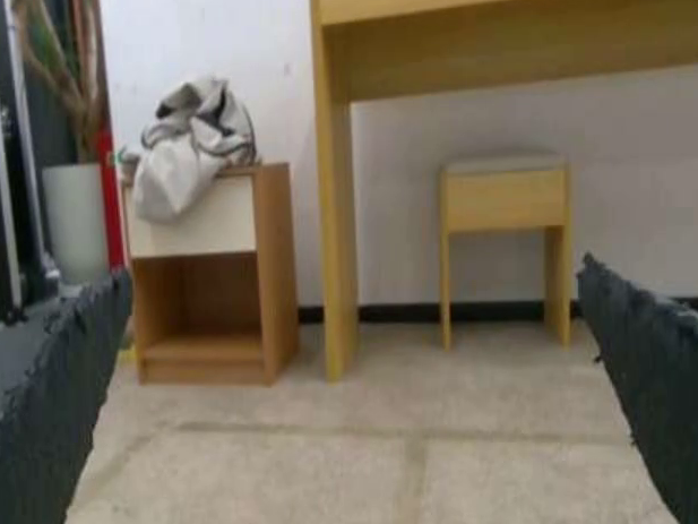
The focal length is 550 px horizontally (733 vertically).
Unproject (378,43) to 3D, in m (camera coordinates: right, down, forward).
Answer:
(0.081, -0.474, 1.621)

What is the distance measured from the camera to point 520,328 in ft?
5.474

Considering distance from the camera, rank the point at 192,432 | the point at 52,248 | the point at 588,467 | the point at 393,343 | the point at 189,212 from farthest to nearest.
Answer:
the point at 52,248, the point at 393,343, the point at 189,212, the point at 192,432, the point at 588,467

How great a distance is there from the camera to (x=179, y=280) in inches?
65.82

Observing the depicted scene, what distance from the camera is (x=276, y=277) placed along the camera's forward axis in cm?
150.1

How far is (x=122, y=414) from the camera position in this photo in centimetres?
130.3

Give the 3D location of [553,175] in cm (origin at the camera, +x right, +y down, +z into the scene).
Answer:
(52.9, -16.7, 147.5)

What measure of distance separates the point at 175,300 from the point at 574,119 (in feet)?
4.150

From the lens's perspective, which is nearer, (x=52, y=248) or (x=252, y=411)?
(x=252, y=411)

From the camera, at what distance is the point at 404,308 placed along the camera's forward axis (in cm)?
182.9

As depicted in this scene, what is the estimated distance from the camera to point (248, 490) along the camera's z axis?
3.219 ft

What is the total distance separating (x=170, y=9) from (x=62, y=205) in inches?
31.73

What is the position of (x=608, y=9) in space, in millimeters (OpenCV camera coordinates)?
(666, -489, 1483)

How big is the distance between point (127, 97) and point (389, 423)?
1393 mm

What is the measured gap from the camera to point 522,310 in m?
1.736

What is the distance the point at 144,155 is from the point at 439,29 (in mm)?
860

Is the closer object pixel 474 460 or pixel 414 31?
pixel 474 460

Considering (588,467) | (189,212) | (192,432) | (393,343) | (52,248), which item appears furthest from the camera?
(52,248)

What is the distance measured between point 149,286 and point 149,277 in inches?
0.76

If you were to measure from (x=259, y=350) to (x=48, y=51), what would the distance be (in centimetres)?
157.4

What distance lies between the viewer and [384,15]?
4.449 ft

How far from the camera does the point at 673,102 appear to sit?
5.365 ft
